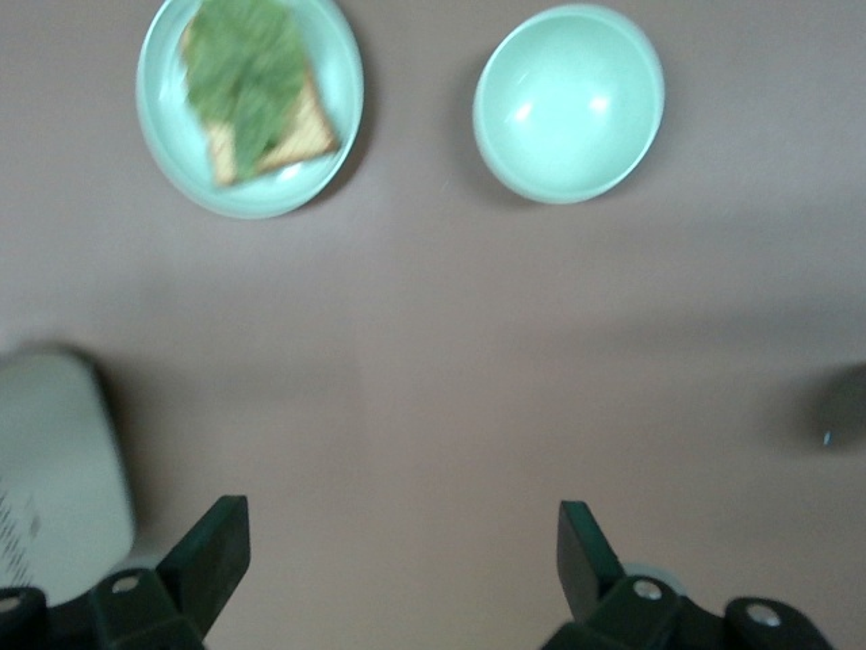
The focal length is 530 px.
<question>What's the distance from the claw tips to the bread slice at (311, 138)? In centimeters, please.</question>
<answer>37.0</answer>
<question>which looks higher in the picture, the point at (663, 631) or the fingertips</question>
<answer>the fingertips</answer>
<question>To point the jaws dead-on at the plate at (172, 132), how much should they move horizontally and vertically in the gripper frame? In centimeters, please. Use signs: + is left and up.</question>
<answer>(+22.6, +21.2)</answer>
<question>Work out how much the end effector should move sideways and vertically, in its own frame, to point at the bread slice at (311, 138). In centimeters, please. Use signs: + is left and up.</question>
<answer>(+9.6, +19.9)</answer>
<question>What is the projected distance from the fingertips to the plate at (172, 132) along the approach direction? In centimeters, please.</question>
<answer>31.9</answer>
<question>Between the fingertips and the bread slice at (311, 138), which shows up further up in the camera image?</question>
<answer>the bread slice at (311, 138)</answer>
